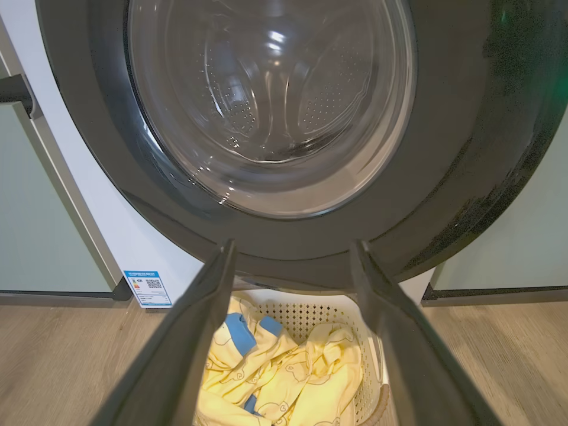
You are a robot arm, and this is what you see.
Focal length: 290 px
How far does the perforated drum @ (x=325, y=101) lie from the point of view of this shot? The distance between the lens and the perforated drum @ (x=325, y=101) is 37.4 cm.
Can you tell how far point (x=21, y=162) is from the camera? From the lens, point (x=21, y=162) is about 42.5 cm away.
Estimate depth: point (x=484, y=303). Point (x=484, y=303) is at a depth of 63.9 cm.
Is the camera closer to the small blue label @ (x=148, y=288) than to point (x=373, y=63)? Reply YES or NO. NO
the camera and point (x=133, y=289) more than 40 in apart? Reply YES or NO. NO
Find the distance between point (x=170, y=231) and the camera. Point (x=170, y=231) sits 44.6 cm from the camera.
